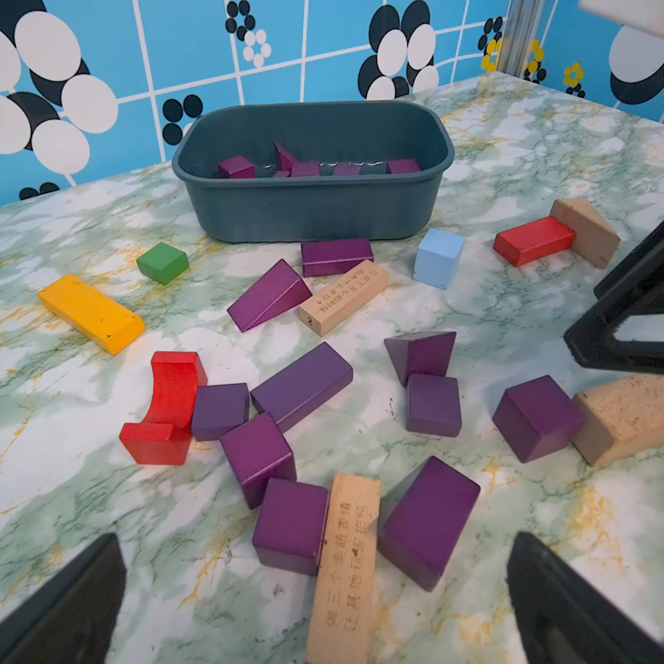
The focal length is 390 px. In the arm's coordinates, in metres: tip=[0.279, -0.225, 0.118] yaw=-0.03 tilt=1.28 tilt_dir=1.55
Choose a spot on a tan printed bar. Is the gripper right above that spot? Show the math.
Tan printed bar: at (342, 573)
Where the gripper would land: (316, 642)
Error right in the picture ≈ 0.012 m
Error up in the picture ≈ 0.023 m
Picture right, in the arm's axes = (cos(yaw), sin(yaw)) = (cos(-0.03), sin(-0.03)) = (1.000, -0.030)
Picture up, in the arm's axes = (-sin(yaw), cos(yaw)) = (0.030, 1.000)
Move = error right × picture right + error up × picture up = 0.012 × (1.000, -0.030) + 0.023 × (0.030, 1.000) = (0.013, 0.023) m
Goal = tip + move = (0.279, -0.225) + (0.013, 0.023) = (0.292, -0.202) m
Length of the move = √(0.013² + 0.023²) = 0.026 m
Lined up (within 0.02 m)? 0.026 ≥ 0.02, so no
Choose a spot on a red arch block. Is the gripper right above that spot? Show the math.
Red arch block: at (169, 401)
Where the gripper would land: (316, 642)
Error right in the picture ≈ -0.088 m
Error up in the picture ≈ 0.114 m
Picture right, in the arm's axes = (cos(yaw), sin(yaw)) = (cos(-0.03), sin(-0.03)) = (1.000, -0.030)
Picture up, in the arm's axes = (-sin(yaw), cos(yaw)) = (0.030, 1.000)
Move = error right × picture right + error up × picture up = -0.088 × (1.000, -0.030) + 0.114 × (0.030, 1.000) = (-0.085, 0.117) m
Goal = tip + move = (0.279, -0.225) + (-0.085, 0.117) = (0.194, -0.108) m
Length of the move = √((-0.085)² + 0.117²) = 0.145 m
Lined up (within 0.02 m)? 0.145 ≥ 0.02, so no
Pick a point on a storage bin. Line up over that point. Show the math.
Storage bin: at (310, 208)
Where the gripper would land: (316, 642)
Error right in the picture ≈ 0.001 m
Error up in the picture ≈ 0.268 m
Picture right, in the arm's axes = (cos(yaw), sin(yaw)) = (cos(-0.03), sin(-0.03)) = (1.000, -0.030)
Picture up, in the arm's axes = (-sin(yaw), cos(yaw)) = (0.030, 1.000)
Move = error right × picture right + error up × picture up = 0.001 × (1.000, -0.030) + 0.268 × (0.030, 1.000) = (0.009, 0.268) m
Goal = tip + move = (0.279, -0.225) + (0.009, 0.268) = (0.288, 0.043) m
Length of the move = √(0.009² + 0.268²) = 0.268 m
Lined up to begin with (within 0.02 m)? 0.268 ≥ 0.02, so no
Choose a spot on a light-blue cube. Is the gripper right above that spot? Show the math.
Light-blue cube: at (439, 258)
Where the gripper would land: (316, 642)
Error right in the picture ≈ 0.098 m
Error up in the picture ≈ 0.222 m
Picture right, in the arm's axes = (cos(yaw), sin(yaw)) = (cos(-0.03), sin(-0.03)) = (1.000, -0.030)
Picture up, in the arm's axes = (-sin(yaw), cos(yaw)) = (0.030, 1.000)
Move = error right × picture right + error up × picture up = 0.098 × (1.000, -0.030) + 0.222 × (0.030, 1.000) = (0.105, 0.219) m
Goal = tip + move = (0.279, -0.225) + (0.105, 0.219) = (0.384, -0.006) m
Length of the move = √(0.105² + 0.219²) = 0.243 m
Lined up (within 0.02 m)? 0.243 ≥ 0.02, so no
